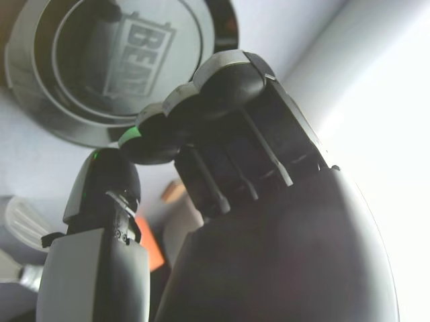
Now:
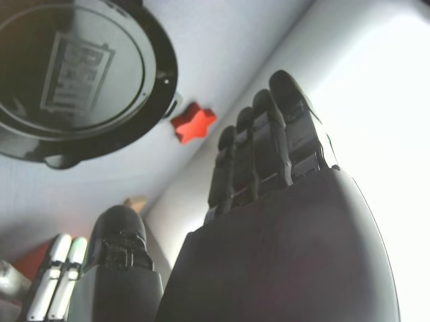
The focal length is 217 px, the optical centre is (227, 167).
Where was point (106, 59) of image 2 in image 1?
[167, 39]
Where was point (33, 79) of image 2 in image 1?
[99, 65]
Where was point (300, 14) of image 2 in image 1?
out of view
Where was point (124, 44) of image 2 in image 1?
[185, 21]
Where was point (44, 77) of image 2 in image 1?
[108, 63]
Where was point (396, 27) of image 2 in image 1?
out of view
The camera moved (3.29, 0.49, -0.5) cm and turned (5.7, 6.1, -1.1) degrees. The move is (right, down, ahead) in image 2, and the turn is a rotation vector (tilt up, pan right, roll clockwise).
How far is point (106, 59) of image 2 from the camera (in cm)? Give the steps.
Match in image 1: (167, 39)
Lens distortion: small
Without the rotation = (167, 39) rotated by (-5.7, -6.1, 1.1) degrees = (147, 62)
Shift in x = 147 - 106 = 41 px
Pixels from centre = 147 - 227 = -80 px
Depth = (focal length × move right - pixels from centre × move ahead) / shift = (217 × 3.29 - (-80) × (-0.5)) / 41 = (713.93 - 40) / 41 = 673.93 / 41 = 16.4 cm
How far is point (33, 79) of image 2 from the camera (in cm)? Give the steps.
Match in image 1: (99, 65)
Lens distortion: small
Without the rotation = (99, 65) rotated by (-5.7, -6.1, 1.1) degrees = (74, 82)
Shift in x = 74 - 33 = 41 px
Pixels from centre = 74 - 227 = -153 px
Depth = (focal length × move right - pixels from centre × move ahead) / shift = (217 × 3.29 - (-153) × (-0.5)) / 41 = (713.93 - 76.5) / 41 = 637.43 / 41 = 15.5 cm
